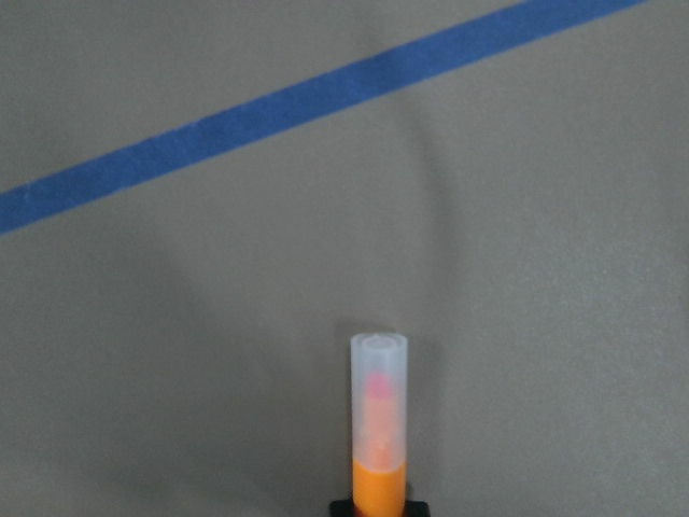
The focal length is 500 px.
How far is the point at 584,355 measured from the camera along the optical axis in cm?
15.2

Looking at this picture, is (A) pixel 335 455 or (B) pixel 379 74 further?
(A) pixel 335 455

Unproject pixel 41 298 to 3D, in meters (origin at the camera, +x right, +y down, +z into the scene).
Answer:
(-0.088, 0.011, 0.145)

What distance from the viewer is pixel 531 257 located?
0.14 metres

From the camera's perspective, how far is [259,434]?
15.5 centimetres

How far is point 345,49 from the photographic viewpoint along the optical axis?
13.2 centimetres

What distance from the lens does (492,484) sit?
0.16 m

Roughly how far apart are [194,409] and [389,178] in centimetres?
9.1

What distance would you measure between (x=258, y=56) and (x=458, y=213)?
69 millimetres

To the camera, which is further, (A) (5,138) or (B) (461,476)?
(B) (461,476)

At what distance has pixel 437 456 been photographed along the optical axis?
0.16 m

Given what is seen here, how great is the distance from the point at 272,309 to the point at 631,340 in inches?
4.27

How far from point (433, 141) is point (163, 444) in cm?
12.2

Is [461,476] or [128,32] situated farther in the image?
[461,476]

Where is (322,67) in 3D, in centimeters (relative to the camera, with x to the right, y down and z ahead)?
(-0.6, -5.2, 13.3)

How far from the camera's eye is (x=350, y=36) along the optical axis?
132 millimetres

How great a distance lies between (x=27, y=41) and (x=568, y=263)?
0.526 feet

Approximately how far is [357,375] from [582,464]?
0.08 meters

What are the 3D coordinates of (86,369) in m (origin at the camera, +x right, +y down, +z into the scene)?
(-0.077, 0.033, 0.149)

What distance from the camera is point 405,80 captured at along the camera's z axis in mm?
134

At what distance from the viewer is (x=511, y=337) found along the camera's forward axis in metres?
0.15
